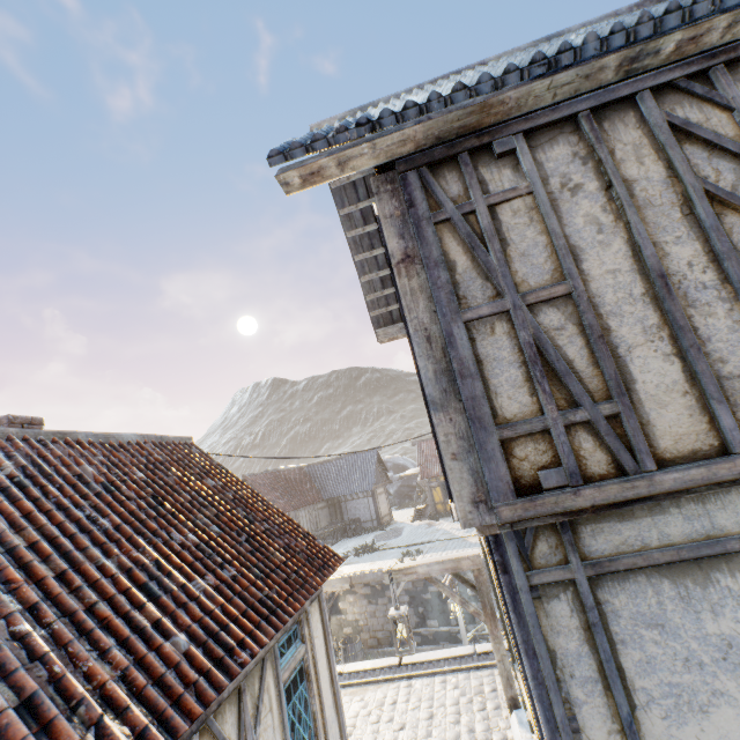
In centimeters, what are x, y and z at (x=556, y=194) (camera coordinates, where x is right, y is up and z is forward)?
(146, 137, 290)

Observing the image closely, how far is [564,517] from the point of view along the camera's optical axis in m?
2.48

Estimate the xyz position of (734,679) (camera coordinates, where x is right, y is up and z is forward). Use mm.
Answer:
(2503, -2122, 2539)

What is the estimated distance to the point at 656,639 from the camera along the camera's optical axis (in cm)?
267

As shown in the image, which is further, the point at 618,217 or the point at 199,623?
the point at 199,623

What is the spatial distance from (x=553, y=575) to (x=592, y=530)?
47 cm

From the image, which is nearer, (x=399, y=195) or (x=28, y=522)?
(x=399, y=195)

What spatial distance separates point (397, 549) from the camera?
805 inches

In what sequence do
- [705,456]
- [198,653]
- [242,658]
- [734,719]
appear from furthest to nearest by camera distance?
1. [242,658]
2. [198,653]
3. [734,719]
4. [705,456]

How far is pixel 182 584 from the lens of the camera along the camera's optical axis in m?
4.11

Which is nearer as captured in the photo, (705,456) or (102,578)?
(705,456)

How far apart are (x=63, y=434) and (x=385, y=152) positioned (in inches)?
235

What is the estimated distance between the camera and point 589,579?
283 centimetres

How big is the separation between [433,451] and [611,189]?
91.9 feet

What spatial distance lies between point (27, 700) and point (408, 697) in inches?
291

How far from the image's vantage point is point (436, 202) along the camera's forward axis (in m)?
3.10

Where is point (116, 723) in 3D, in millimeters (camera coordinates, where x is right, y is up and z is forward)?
(-1778, -2474, 2592)

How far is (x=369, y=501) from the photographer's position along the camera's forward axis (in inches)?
1151

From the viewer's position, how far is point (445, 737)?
623cm

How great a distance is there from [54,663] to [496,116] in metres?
5.25

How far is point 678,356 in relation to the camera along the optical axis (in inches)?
98.2

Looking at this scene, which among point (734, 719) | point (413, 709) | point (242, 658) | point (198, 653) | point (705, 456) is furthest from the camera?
point (413, 709)

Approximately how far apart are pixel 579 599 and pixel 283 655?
3.57 meters
